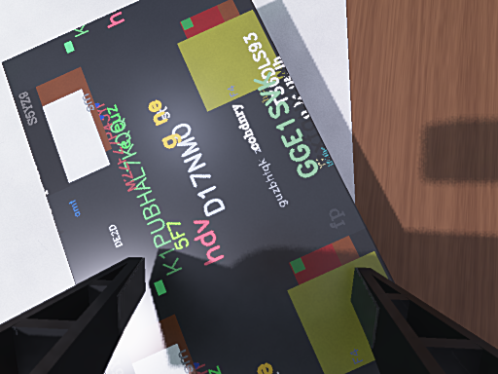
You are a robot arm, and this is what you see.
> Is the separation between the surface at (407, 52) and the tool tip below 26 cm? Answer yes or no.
yes
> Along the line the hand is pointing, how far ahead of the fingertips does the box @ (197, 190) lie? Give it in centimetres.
2.3 cm in the pointing direction.
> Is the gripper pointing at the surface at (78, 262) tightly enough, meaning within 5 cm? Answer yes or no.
no
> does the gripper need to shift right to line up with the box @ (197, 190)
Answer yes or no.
no
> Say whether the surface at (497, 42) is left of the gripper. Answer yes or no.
no
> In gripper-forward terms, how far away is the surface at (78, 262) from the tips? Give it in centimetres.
Estimated 1.3 cm.
